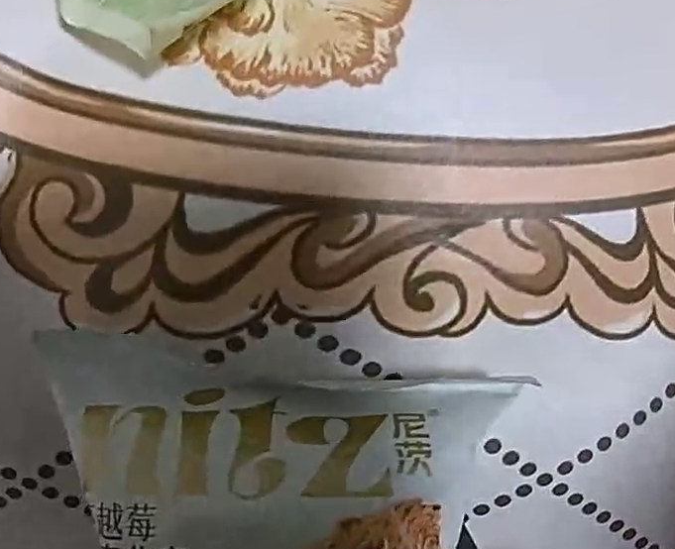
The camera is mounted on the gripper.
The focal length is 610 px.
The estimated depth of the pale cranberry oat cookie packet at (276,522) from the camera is 84 mm.
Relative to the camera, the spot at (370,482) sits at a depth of 88 mm.
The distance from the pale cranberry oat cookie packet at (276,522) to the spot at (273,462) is 9 mm.
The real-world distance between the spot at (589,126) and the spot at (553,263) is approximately 25 mm.
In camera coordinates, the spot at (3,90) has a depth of 83 mm.
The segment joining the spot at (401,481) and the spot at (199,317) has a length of 40 mm.
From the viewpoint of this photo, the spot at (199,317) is 93 mm away.
